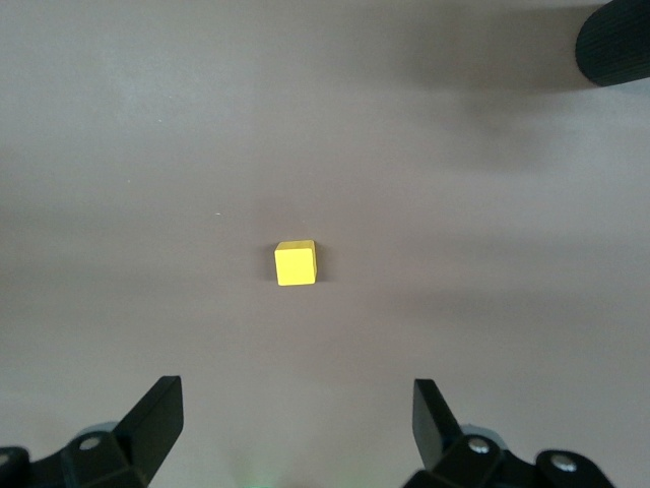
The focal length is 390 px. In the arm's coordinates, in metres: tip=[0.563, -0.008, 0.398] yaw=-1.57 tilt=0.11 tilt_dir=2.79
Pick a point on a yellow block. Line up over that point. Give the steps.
Yellow block: pixel (295, 254)
Where the gripper would land: (327, 227)
Error right in the picture ≈ -0.041 m
Error up in the picture ≈ -0.027 m
Picture right, in the arm's axes = (cos(yaw), sin(yaw)) = (cos(-1.57), sin(-1.57)) = (0.001, -1.000)
Picture up, in the arm's axes = (-sin(yaw), cos(yaw)) = (1.000, 0.001)
Move = error right · picture right + error up · picture up = -0.041 · (0.001, -1.000) + (-0.027) · (1.000, 0.001) = (-0.027, 0.041) m
New position = tip + move = (0.563, -0.008) + (-0.027, 0.041) = (0.536, 0.033) m
Length of the move = √((-0.027)² + 0.041²) = 0.049 m
Lined up already (within 0.02 m)? 0.049 ≥ 0.02, so no
